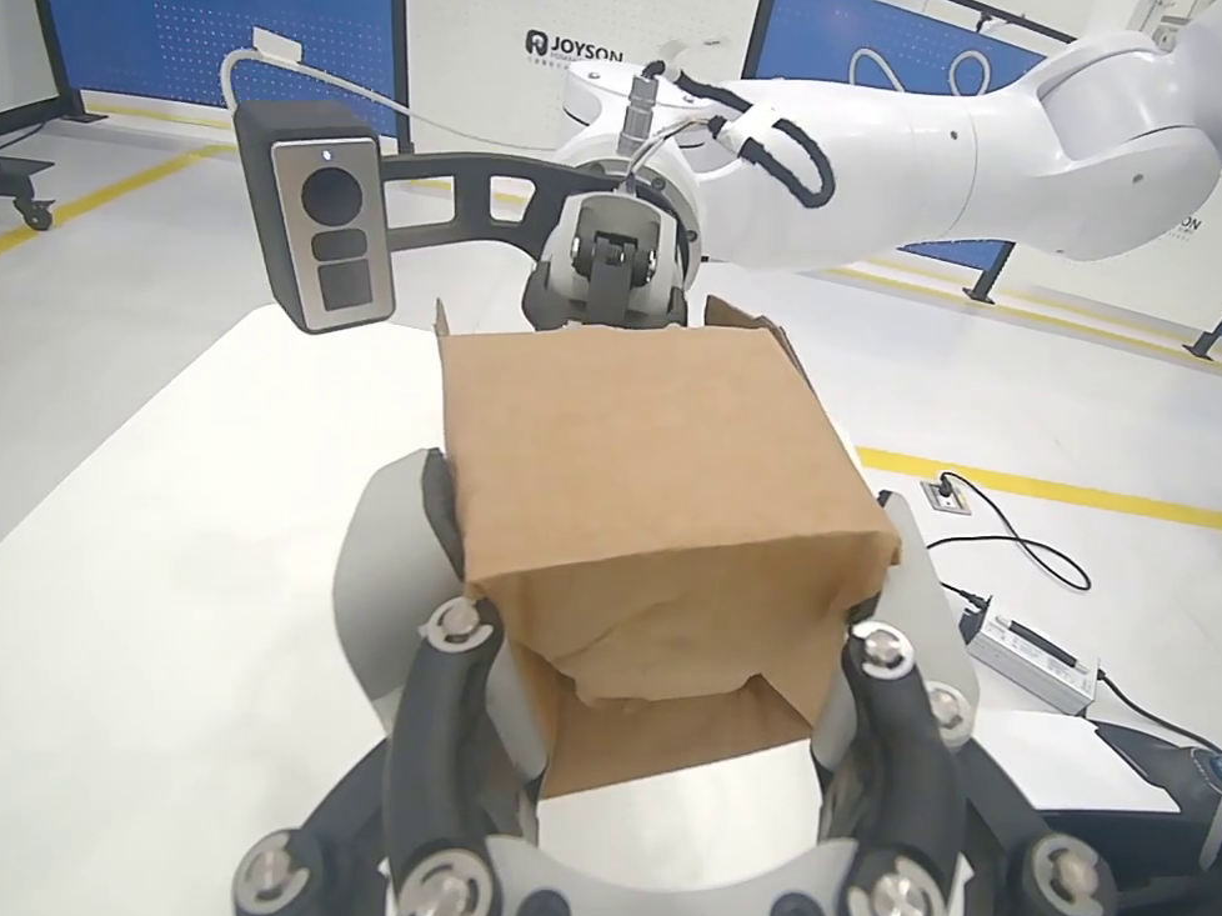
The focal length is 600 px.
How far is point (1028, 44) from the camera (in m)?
2.548
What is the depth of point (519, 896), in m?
0.061
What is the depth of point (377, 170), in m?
0.180
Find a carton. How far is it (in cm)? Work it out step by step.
Pixel: (650, 454)
Edge pixels: (465, 562), (859, 475)
Apparent span = √((859 - 465)² + (562 - 475)²) = 403 px
Physical span ≈ 6.7 cm
Depth = focal length × physical span / apparent span = 600 × 6.7 / 403 = 10.0 cm
